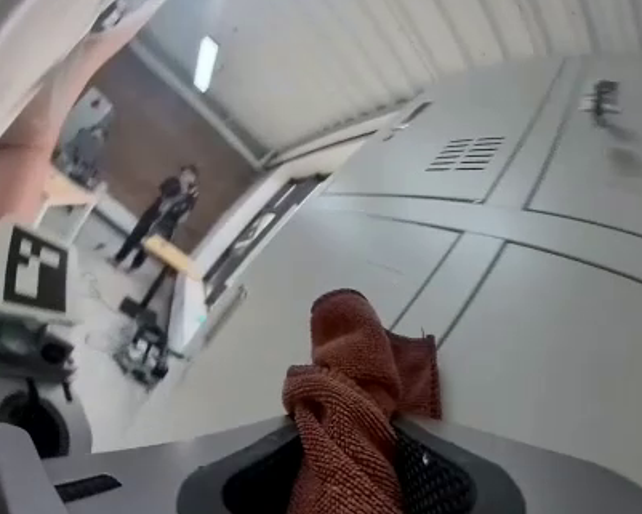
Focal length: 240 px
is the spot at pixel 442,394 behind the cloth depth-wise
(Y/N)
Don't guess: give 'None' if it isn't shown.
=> Y
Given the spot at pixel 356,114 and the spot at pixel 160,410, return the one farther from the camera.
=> spot at pixel 356,114
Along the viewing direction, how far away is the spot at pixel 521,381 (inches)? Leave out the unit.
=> 2.7
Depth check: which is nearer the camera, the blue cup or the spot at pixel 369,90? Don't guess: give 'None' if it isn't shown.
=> None
